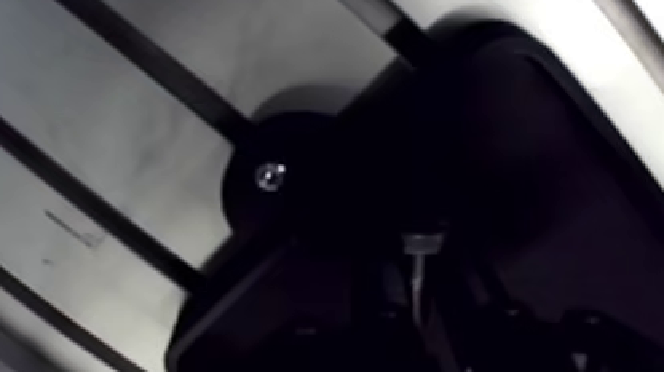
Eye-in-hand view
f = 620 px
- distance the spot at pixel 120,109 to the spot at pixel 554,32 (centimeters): 12.2
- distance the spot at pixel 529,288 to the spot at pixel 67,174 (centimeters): 14.9
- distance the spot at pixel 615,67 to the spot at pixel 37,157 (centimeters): 17.5
